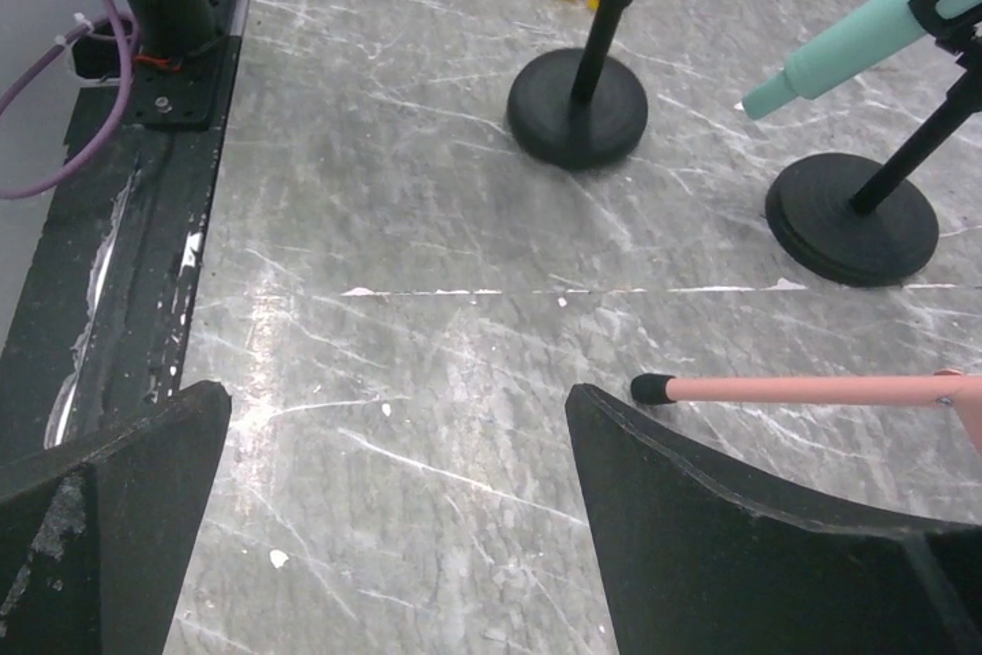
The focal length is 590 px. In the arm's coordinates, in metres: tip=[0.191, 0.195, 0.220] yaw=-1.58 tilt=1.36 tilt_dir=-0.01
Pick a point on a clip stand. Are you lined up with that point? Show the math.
Clip stand: at (576, 109)
Spot straight below the gripper: (405, 535)
Gap right in the image ≈ 0.130 m
Gap up in the image ≈ 0.310 m
Image right, in the arm's axes = (cos(yaw), sin(yaw)) = (cos(-1.58), sin(-1.58)) = (-0.009, -1.000)
Image up, in the arm's axes = (-sin(yaw), cos(yaw)) = (1.000, -0.009)
Move = gap right × image right + gap up × image up = 0.130 × (-0.009, -1.000) + 0.310 × (1.000, -0.009) = (0.309, -0.133) m
New position = tip + move = (0.191, 0.195) + (0.309, -0.133) = (0.500, 0.062) m
Length of the move = √(0.309² + (-0.133)²) = 0.336 m
Lined up (within 0.02 m)? 0.336 ≥ 0.02, so no
